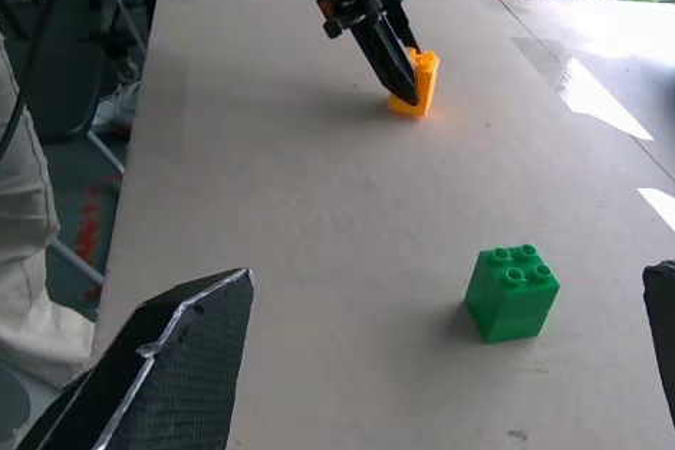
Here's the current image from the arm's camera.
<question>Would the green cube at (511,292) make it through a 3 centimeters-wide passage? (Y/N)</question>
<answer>N</answer>
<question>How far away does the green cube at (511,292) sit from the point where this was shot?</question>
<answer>about 0.255 meters</answer>
